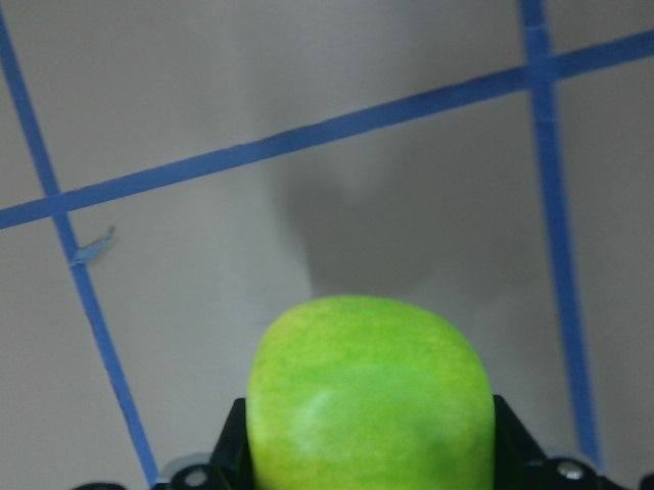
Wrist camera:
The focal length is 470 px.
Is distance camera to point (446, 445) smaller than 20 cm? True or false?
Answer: true
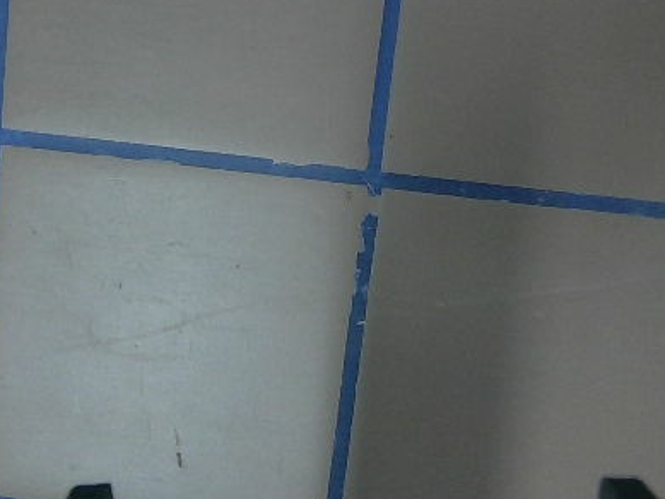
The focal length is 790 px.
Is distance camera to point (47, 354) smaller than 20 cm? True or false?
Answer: false
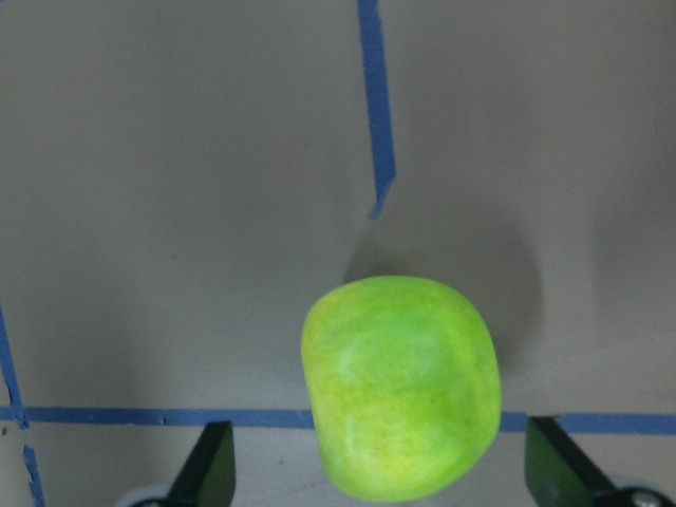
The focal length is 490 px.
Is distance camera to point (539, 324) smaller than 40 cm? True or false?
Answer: true
